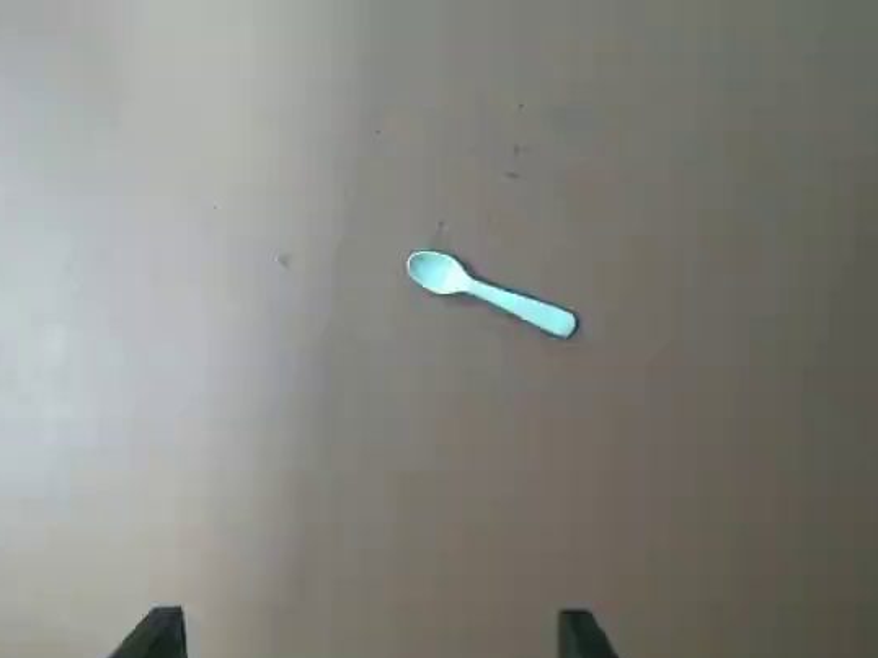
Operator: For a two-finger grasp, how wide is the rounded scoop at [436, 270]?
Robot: It measures about 3.5cm.
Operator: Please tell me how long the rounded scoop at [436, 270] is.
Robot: Roughly 5.0cm.
